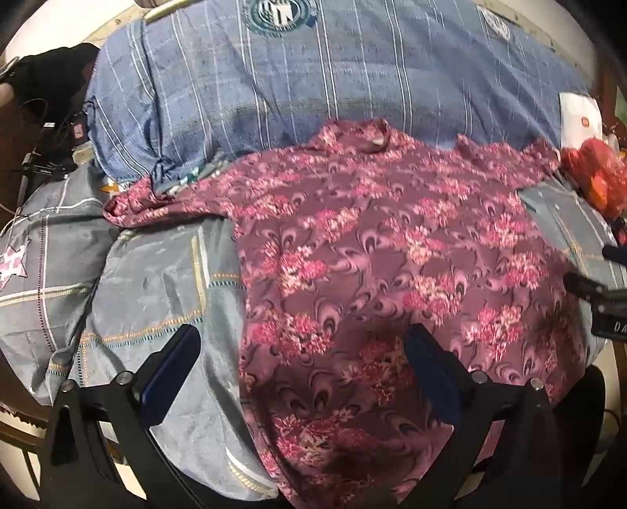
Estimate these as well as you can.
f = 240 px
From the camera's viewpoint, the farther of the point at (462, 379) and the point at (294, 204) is the point at (294, 204).
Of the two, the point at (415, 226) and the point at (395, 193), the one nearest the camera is the point at (415, 226).
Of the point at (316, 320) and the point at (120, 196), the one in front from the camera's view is the point at (316, 320).
